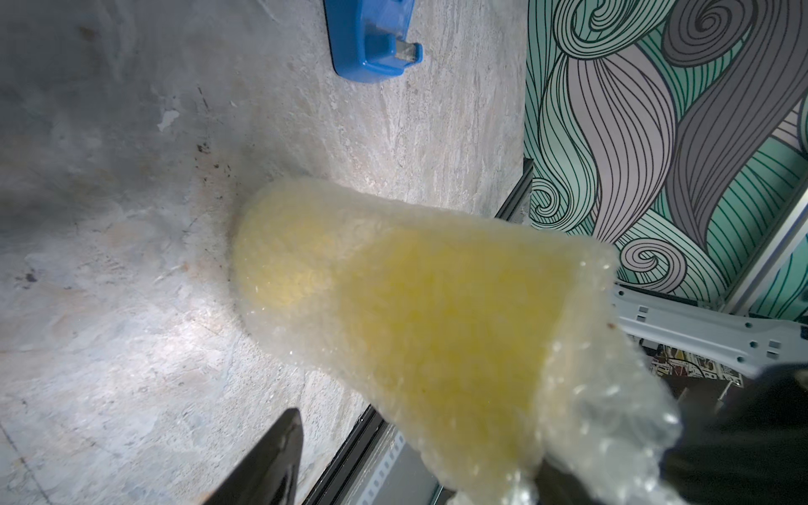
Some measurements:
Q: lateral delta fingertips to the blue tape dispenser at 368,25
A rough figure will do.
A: Left by 2 centimeters
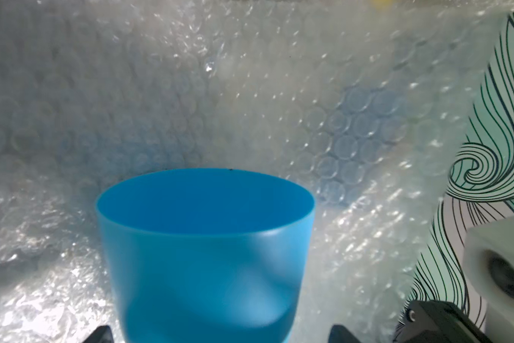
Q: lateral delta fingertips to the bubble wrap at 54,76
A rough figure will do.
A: Left by 6 centimeters
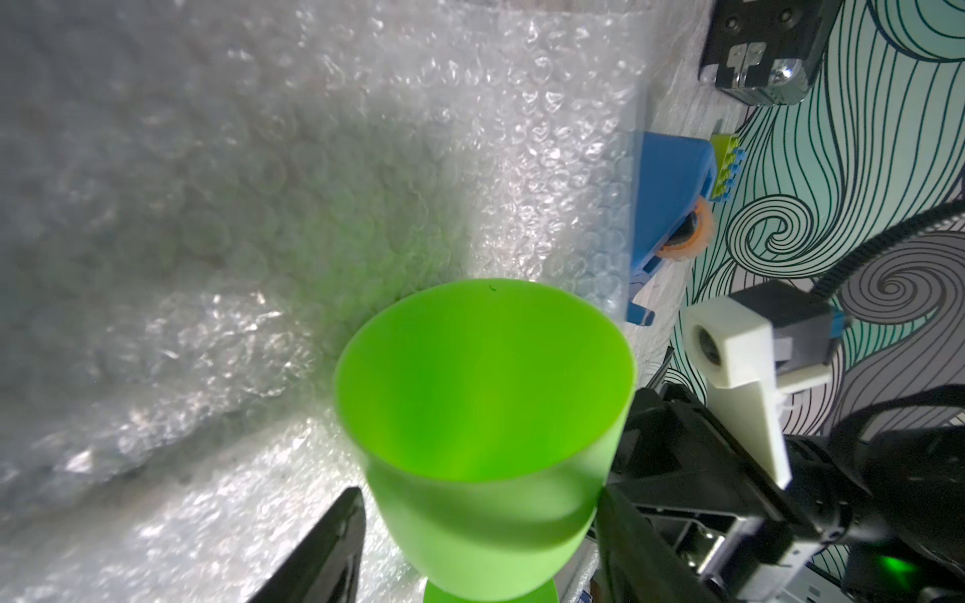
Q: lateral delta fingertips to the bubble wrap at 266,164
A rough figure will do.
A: Left by 5 centimeters
